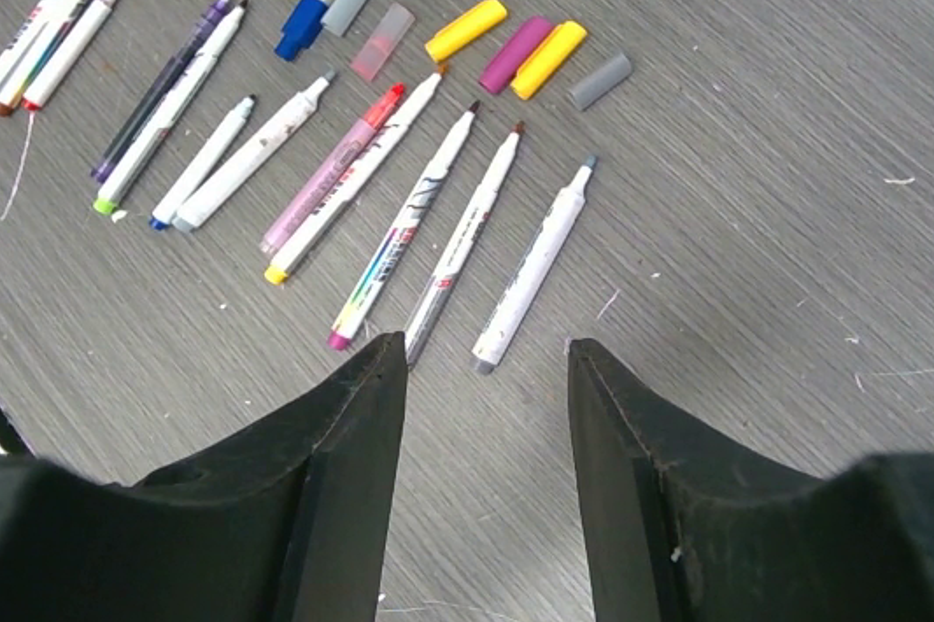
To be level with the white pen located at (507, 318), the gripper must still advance 10.0 cm.
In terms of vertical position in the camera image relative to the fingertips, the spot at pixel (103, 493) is further down.
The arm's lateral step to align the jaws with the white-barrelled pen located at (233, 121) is 13.0 cm left.
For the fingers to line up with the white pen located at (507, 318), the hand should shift 0.7 cm right.
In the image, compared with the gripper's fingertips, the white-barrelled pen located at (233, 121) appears higher.
